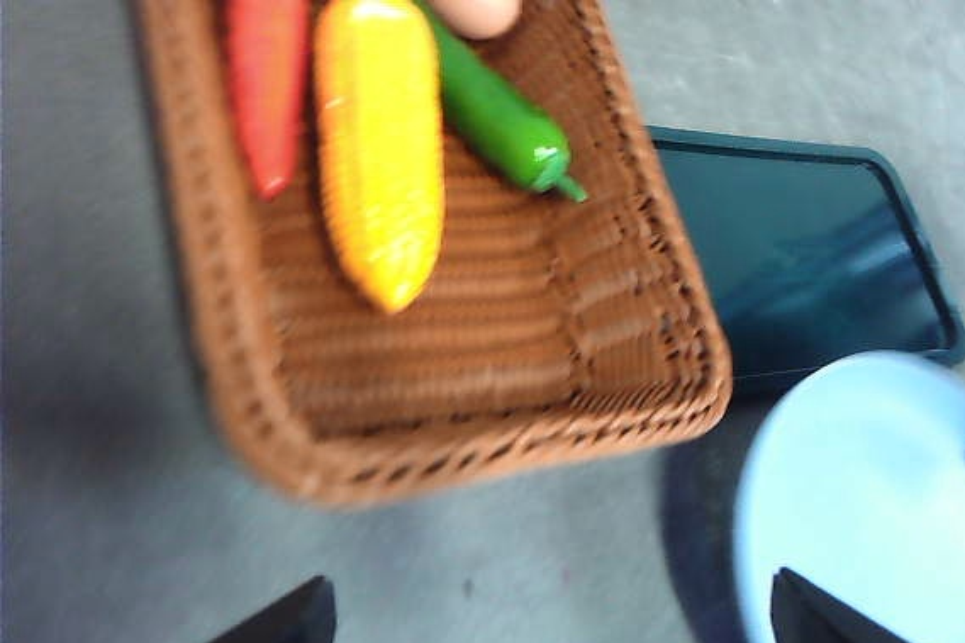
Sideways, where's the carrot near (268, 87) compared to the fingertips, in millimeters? Close to 111 millimeters to the left.
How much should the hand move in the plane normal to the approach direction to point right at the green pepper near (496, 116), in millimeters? Move the gripper 27 millimeters to the left and 72 millimeters up.
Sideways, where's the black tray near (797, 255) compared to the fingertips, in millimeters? Close to 147 millimeters to the right.
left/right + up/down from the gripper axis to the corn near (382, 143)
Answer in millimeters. The alignment correction needed for the corn near (382, 143) in the gripper frame is 66 millimeters to the left and 63 millimeters up.
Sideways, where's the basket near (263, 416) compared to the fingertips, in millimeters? Close to 85 millimeters to the left.
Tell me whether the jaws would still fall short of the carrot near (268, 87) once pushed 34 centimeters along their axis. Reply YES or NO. NO
